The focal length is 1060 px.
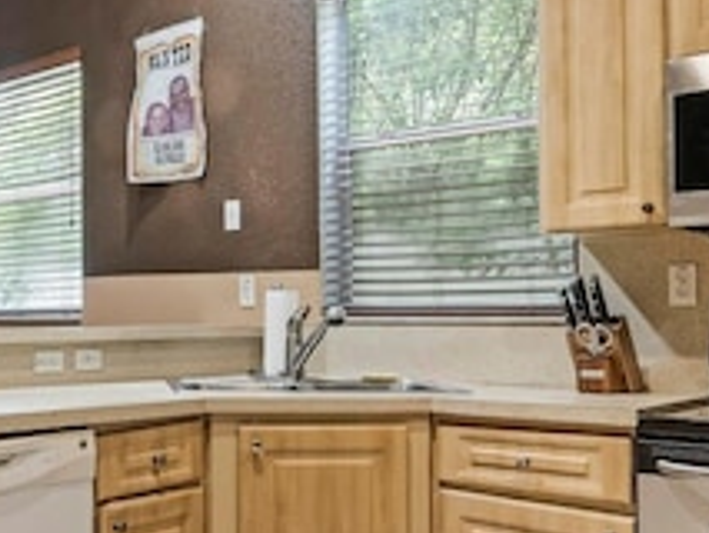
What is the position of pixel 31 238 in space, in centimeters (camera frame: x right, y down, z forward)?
(-146, -13, 462)

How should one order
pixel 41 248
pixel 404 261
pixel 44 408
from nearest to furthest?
pixel 44 408, pixel 404 261, pixel 41 248

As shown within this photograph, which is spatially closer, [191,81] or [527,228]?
[527,228]

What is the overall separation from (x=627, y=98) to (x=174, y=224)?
180cm

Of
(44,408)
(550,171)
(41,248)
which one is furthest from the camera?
(41,248)

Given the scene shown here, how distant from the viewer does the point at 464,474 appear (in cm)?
272

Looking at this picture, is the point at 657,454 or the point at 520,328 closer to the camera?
the point at 657,454

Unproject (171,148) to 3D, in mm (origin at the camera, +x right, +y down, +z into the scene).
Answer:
(-697, -449, 3987)

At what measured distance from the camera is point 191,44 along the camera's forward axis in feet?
13.0

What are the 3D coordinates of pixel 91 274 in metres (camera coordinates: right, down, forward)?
(-1.09, 0.03, 4.30)

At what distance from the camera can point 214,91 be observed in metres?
3.90

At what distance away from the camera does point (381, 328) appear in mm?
3455

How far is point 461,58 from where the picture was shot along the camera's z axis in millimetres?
3413

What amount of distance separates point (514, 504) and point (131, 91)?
7.73 ft

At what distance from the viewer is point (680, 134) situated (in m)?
2.71

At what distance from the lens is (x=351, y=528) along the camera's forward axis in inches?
107

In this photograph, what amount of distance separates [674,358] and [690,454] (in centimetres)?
58

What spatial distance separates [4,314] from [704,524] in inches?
130

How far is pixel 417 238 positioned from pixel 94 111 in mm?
1621

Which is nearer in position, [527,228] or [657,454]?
[657,454]

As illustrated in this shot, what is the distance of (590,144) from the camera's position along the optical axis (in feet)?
9.38

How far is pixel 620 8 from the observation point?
282 centimetres

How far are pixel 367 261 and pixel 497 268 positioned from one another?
0.44m
